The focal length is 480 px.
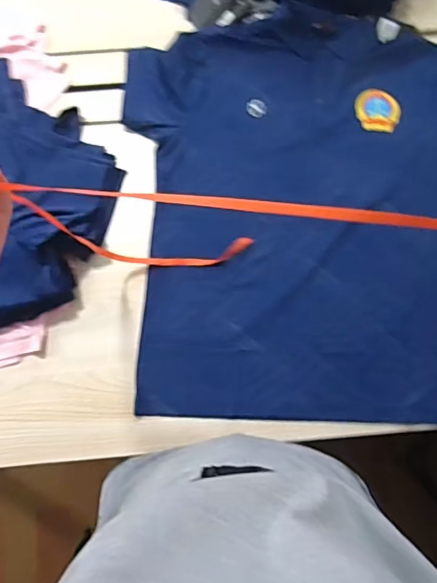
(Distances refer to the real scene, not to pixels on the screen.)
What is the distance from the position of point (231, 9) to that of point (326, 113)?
24.6cm

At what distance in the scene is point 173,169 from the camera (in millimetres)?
774

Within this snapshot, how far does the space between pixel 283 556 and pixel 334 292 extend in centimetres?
43.6

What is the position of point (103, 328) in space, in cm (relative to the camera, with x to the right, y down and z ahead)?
(-17.3, 5.3, 74.2)

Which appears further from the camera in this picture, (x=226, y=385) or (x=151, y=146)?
(x=151, y=146)

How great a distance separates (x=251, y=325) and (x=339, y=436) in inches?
7.94

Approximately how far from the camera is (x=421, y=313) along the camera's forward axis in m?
0.725

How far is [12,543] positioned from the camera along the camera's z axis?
140.4 cm

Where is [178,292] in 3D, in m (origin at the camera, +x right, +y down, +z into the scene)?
(-0.060, -0.001, 0.743)

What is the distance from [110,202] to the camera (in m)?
0.767

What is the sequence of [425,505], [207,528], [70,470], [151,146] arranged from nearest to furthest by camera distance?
[207,528]
[151,146]
[425,505]
[70,470]

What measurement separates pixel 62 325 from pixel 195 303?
0.203 meters

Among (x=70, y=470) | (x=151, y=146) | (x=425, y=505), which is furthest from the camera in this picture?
(x=70, y=470)

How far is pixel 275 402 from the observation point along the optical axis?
72.1 centimetres

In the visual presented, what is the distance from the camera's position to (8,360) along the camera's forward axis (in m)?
0.734

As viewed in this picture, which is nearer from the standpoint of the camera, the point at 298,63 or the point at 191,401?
the point at 191,401

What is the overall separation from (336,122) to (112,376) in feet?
1.794

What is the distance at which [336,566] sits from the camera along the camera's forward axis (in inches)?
13.62

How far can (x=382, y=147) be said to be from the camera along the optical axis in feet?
2.544

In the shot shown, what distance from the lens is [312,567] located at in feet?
1.133

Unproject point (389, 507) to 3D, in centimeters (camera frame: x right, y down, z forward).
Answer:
(48.5, 60.2, 140.0)

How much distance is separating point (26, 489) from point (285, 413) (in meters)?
1.040

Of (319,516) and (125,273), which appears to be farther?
(125,273)
